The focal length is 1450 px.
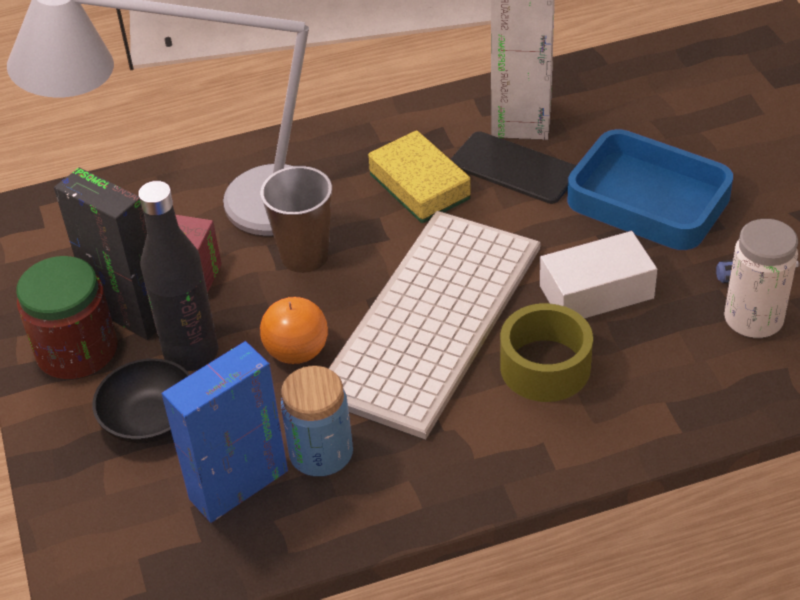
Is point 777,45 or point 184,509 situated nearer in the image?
point 184,509

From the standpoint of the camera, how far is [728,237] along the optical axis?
1644 mm

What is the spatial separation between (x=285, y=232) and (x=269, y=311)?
10.9cm

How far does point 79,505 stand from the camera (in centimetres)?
142.9

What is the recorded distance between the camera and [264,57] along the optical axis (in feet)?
10.70

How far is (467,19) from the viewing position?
330.7 centimetres

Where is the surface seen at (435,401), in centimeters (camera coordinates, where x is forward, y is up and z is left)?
(148.0, -10.4, -3.6)

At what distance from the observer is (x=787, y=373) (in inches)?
59.13

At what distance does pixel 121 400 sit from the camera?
4.954 ft

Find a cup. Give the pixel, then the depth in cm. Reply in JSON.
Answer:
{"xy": [302, 228], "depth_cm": 157.6}

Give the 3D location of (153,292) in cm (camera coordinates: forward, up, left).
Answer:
(146.4, 0.8, 25.0)

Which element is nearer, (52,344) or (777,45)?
(52,344)

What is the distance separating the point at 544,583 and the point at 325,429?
39.40 inches

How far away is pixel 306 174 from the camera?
1.61 m

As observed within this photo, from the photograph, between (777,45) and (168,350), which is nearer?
(168,350)

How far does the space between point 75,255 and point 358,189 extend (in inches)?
14.10

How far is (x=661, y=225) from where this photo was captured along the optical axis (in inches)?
63.85

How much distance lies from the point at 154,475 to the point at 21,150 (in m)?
1.79
